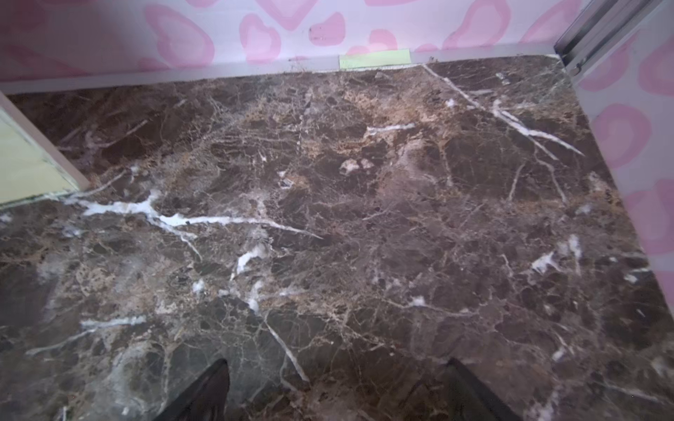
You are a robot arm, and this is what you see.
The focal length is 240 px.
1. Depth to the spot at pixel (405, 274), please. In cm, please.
17 cm
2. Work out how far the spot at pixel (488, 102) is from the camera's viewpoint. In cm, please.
22 cm
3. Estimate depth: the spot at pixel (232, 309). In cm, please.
17 cm
